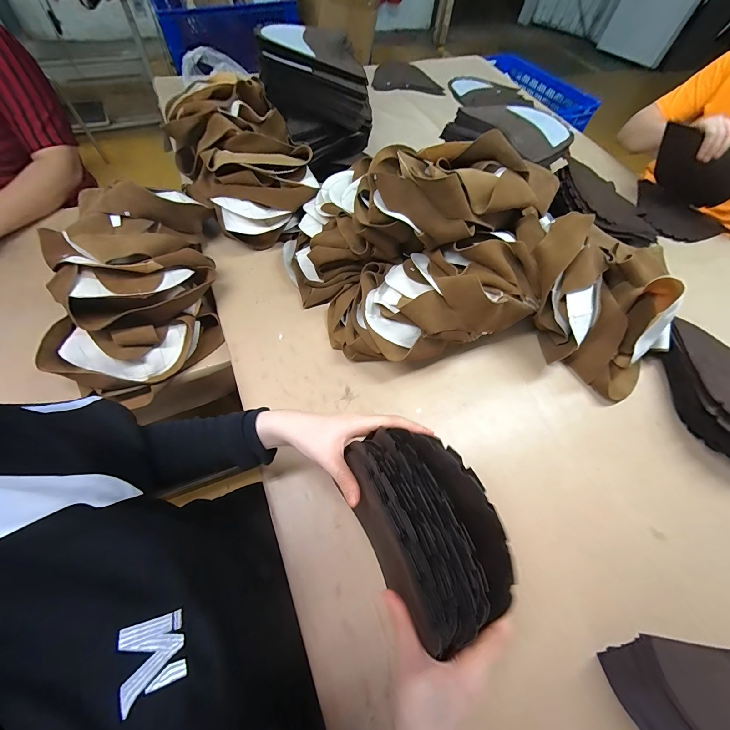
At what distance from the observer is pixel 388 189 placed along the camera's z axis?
48.7 cm

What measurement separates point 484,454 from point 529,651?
224mm

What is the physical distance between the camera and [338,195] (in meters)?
0.610

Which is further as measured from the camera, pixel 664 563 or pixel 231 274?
pixel 231 274

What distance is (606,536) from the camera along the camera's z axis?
44.1 cm

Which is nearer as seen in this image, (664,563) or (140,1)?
(664,563)

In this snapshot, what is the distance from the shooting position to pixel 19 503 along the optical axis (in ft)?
0.636

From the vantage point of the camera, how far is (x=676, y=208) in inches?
31.38

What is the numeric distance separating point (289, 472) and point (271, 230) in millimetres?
447

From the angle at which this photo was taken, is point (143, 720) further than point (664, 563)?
No

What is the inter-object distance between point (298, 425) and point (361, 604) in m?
0.224

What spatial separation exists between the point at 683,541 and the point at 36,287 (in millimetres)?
1147

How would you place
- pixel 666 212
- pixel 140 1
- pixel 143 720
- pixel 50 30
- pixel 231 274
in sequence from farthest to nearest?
pixel 50 30
pixel 140 1
pixel 666 212
pixel 231 274
pixel 143 720

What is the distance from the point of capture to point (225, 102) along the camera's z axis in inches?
22.70

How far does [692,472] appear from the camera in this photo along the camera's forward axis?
1.585 feet

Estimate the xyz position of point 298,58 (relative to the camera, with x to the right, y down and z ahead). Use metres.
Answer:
(-0.123, -0.566, 0.596)

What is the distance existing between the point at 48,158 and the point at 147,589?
0.876m

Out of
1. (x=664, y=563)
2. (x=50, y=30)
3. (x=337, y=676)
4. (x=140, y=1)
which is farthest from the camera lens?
(x=50, y=30)

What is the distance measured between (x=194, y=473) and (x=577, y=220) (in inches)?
25.66

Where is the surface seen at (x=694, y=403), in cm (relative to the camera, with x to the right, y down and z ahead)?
(50.5, 6.0, 49.6)

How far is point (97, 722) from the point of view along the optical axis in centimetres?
17.8

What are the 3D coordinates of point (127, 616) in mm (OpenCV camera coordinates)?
(-151, 160, 206)

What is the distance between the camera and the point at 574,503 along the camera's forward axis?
46.3cm
